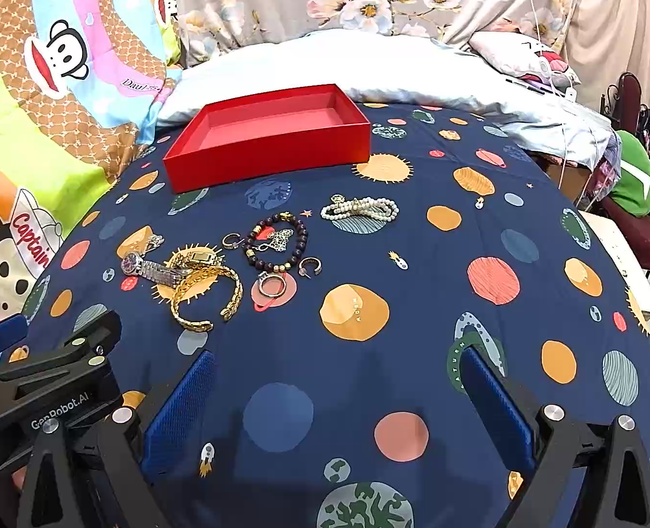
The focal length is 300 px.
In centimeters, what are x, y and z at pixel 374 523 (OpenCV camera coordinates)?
(2.3, 13.4, 11.0)

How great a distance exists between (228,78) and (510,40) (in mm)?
1025

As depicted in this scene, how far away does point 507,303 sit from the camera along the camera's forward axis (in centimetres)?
19.5

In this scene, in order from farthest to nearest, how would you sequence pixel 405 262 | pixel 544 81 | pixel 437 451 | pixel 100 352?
pixel 544 81 → pixel 405 262 → pixel 437 451 → pixel 100 352

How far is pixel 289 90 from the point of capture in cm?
47.1

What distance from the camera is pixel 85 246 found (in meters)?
0.28

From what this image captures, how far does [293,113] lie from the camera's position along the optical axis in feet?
1.61

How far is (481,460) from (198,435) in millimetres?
166

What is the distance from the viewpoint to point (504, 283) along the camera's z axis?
0.682 feet

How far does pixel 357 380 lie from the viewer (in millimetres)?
169

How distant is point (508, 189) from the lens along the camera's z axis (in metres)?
0.30

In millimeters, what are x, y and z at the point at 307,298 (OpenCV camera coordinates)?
(-13, 24, 214)

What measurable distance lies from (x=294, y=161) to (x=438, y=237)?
0.18 m

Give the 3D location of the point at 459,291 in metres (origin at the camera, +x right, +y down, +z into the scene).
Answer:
(0.099, 0.021, 0.207)

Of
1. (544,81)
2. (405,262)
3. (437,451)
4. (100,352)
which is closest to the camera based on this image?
(100,352)

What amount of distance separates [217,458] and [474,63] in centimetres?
127.8

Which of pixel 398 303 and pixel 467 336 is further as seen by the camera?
pixel 398 303

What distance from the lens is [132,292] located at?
22.9 cm

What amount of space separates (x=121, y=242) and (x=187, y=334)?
0.545 feet

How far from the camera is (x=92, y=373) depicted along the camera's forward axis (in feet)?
0.25

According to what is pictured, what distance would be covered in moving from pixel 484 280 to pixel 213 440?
22.2 centimetres

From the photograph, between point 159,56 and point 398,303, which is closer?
point 398,303

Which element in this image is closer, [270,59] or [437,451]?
[437,451]
